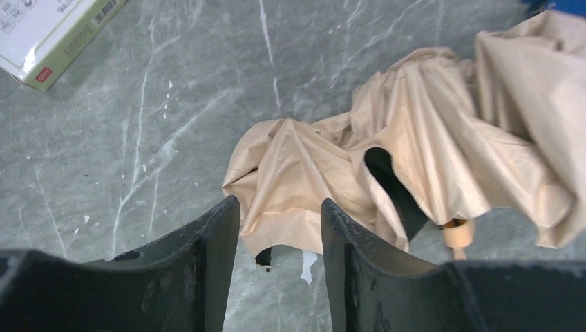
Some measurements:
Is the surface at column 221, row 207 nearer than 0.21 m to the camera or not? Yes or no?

Yes

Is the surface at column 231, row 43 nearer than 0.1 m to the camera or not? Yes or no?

No

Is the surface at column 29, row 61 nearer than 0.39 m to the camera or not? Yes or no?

Yes

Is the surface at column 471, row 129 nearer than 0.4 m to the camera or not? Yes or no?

Yes

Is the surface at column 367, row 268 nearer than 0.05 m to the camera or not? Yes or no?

No

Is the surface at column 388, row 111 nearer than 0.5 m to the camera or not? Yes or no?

Yes

